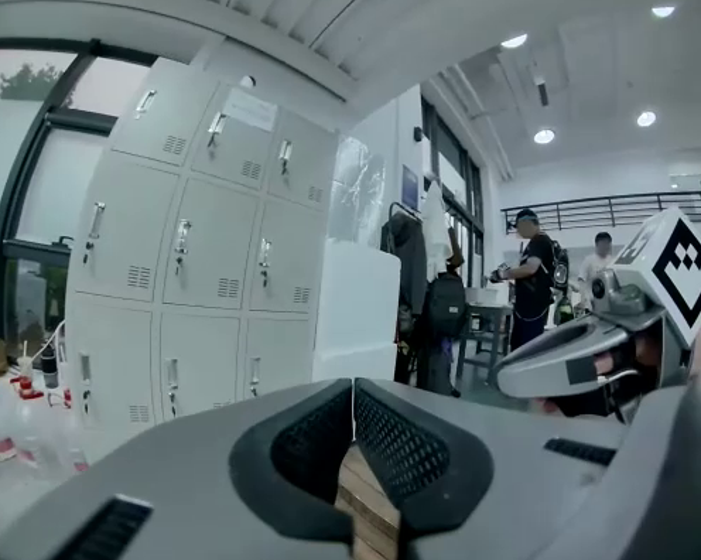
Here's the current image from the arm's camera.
Going straight from the surface at x=161, y=313 to the surface at x=462, y=207 covers 4.879 metres.
The surface at x=462, y=207 has a depth from the camera of 4.059 metres.
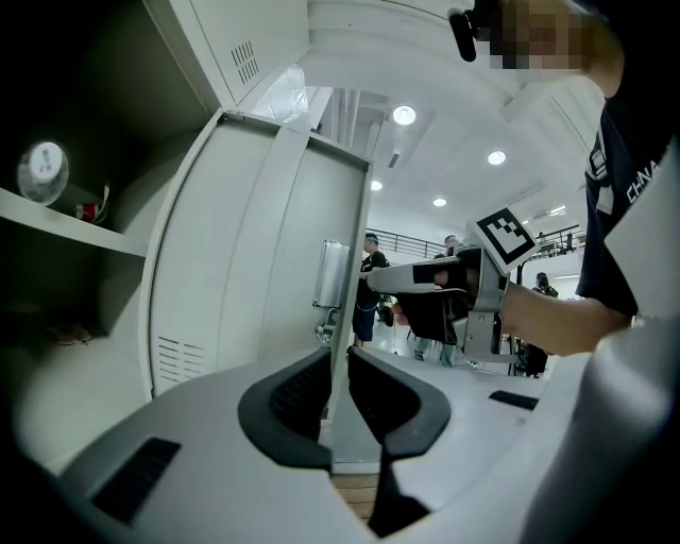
Going straight from the surface at x=443, y=152 to the surface at x=404, y=140 covers 1.162 metres.
The surface at x=404, y=140 has a depth from the camera of 3.633 metres.
